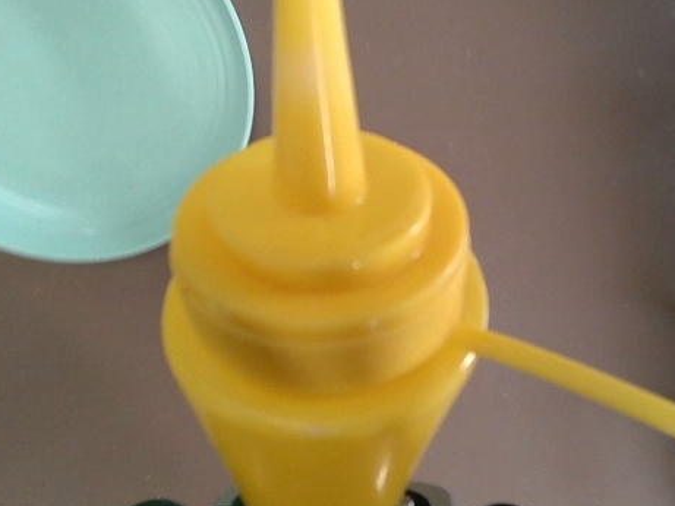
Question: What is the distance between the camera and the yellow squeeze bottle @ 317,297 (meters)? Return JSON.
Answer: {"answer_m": 0.105}

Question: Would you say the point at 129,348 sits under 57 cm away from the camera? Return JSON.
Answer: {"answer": true}

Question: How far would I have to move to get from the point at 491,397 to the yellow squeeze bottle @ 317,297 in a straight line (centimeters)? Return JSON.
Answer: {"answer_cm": 40.0}

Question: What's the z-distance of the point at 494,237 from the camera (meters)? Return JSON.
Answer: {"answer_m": 0.401}

